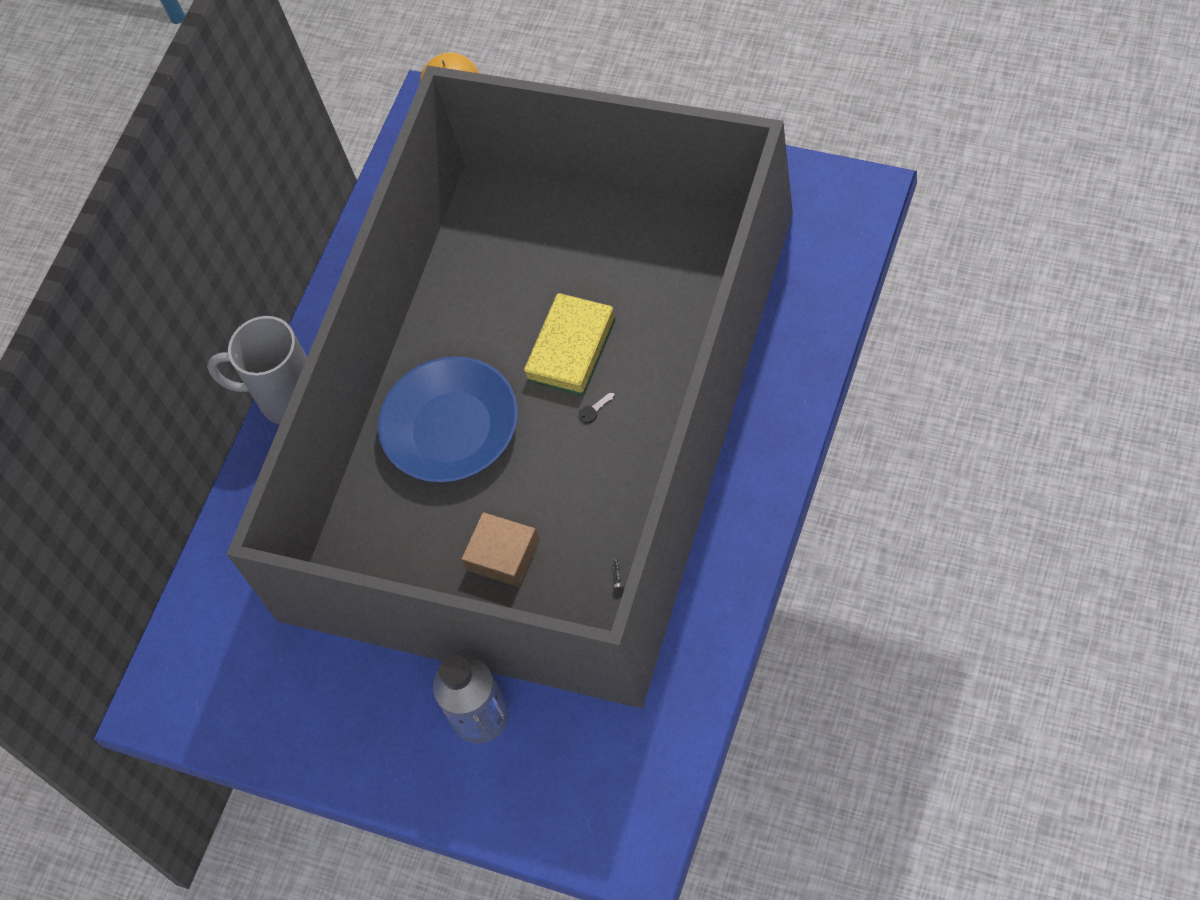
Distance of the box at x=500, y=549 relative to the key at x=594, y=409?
The real-world distance between the key at x=594, y=409 and the box at x=500, y=549 is approximately 0.20 m.
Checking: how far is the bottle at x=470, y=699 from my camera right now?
Measured from the camera, the bottle at x=470, y=699 is 1.87 m away.
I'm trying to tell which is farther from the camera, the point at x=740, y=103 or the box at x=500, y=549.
Given the point at x=740, y=103 and the box at x=500, y=549, the farther one from the lens is the point at x=740, y=103.
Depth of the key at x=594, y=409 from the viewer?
The depth of the key at x=594, y=409 is 2.10 m.
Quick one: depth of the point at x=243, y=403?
The point at x=243, y=403 lies at roughly 2.51 m from the camera.
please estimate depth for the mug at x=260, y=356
The mug at x=260, y=356 sits 2.14 m from the camera.
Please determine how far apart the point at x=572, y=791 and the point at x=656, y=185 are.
The point at x=572, y=791 and the point at x=656, y=185 are 0.70 m apart.
